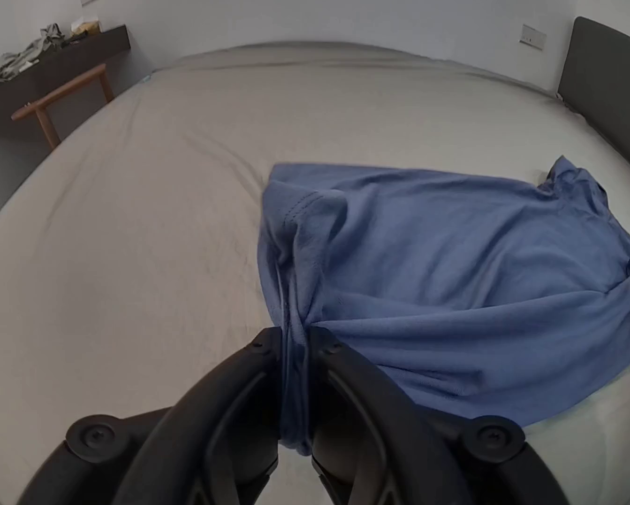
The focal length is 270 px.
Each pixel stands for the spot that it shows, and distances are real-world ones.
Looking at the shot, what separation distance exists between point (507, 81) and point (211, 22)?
1360 millimetres

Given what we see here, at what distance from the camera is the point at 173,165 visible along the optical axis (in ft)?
1.20

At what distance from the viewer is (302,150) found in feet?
1.28

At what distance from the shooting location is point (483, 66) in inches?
35.54

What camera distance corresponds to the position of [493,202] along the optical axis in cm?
32.6

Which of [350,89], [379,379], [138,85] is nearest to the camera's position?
[379,379]

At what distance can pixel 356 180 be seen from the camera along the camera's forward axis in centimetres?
33.8

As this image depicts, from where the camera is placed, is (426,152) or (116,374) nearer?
(116,374)

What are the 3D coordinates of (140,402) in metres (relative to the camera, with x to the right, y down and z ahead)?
(-0.144, 0.136, 0.176)

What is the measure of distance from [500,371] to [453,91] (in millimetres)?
756

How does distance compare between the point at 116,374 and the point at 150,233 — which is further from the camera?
the point at 150,233

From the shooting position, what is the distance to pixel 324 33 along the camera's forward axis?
0.87 metres

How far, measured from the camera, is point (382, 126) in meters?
0.45

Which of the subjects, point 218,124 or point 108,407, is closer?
point 108,407

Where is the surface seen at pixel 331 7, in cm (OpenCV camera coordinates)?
(9.2, -98.4, 77.2)

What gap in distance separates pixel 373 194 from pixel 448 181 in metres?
0.12

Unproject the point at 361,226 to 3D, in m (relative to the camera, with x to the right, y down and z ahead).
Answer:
(0.049, -0.026, 0.277)

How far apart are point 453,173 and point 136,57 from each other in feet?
4.88

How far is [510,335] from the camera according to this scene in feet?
0.64

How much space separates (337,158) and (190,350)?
12.46 inches

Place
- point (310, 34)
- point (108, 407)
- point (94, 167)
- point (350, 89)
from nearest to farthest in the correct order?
point (108, 407) → point (94, 167) → point (350, 89) → point (310, 34)

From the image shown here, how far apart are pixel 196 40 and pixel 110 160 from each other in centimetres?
93.4

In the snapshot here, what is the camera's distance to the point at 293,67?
683 mm
